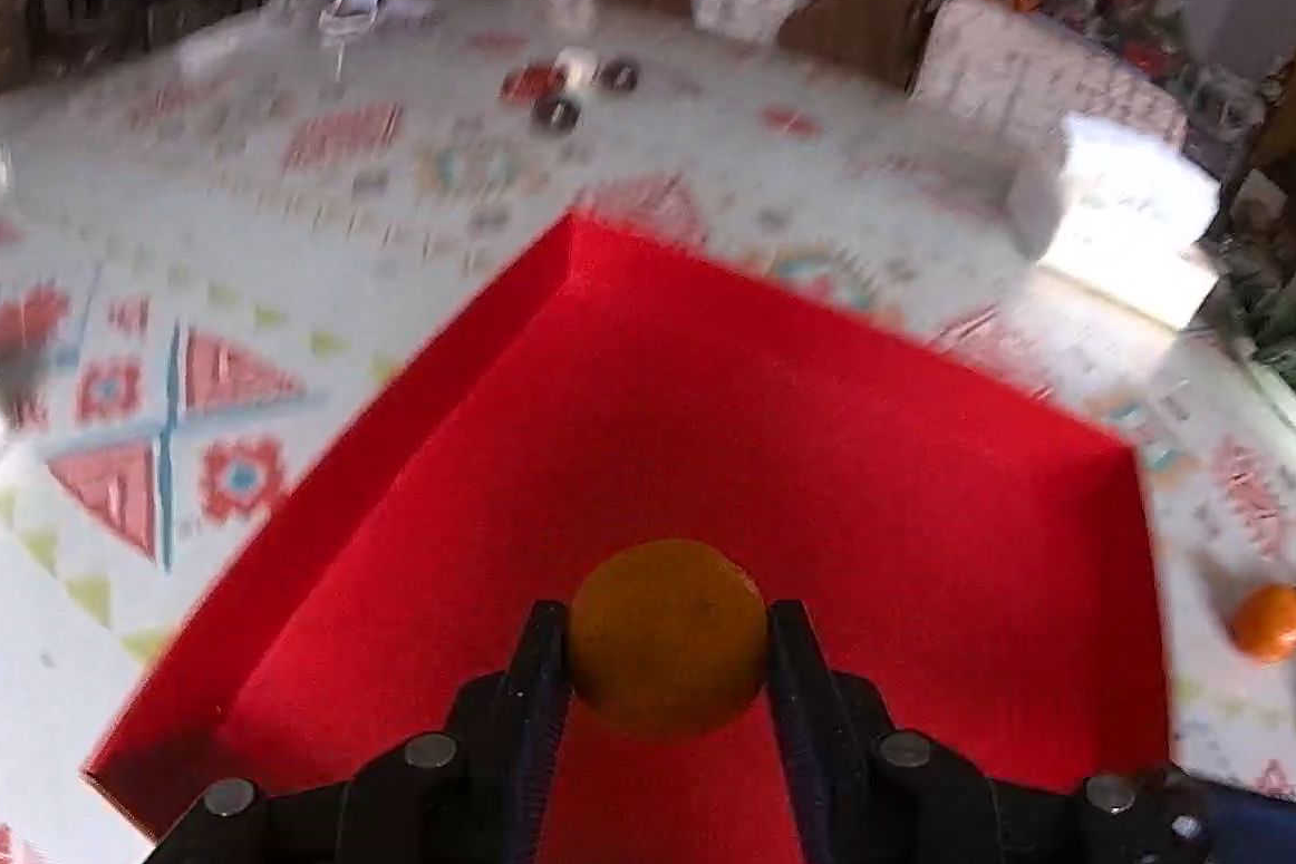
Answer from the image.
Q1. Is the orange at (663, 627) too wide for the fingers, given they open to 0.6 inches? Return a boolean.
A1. true

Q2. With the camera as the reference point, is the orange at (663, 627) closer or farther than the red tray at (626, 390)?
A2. closer

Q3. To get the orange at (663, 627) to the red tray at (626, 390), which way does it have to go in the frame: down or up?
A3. up

